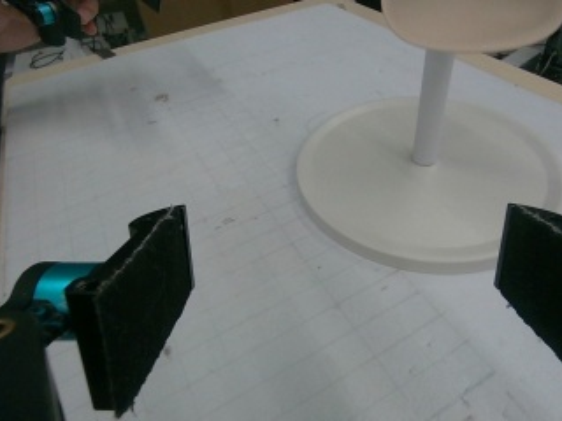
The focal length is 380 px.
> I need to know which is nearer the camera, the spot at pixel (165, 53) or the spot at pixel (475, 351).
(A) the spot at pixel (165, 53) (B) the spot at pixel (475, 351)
B
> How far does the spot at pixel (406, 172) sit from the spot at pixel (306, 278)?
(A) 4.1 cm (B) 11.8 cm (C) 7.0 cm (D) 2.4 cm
B
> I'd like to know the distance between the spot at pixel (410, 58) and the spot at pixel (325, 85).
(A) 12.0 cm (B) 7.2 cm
A
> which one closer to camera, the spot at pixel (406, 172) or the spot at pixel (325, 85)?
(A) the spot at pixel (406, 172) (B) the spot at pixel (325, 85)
A
